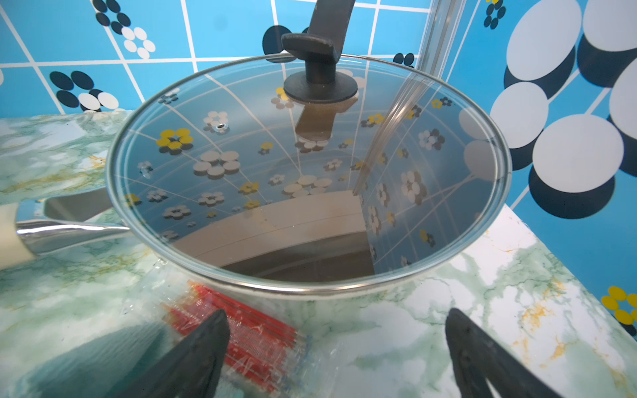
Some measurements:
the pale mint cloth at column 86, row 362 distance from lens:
145 mm.
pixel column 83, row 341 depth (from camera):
157 mm.
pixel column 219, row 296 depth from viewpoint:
179 mm.
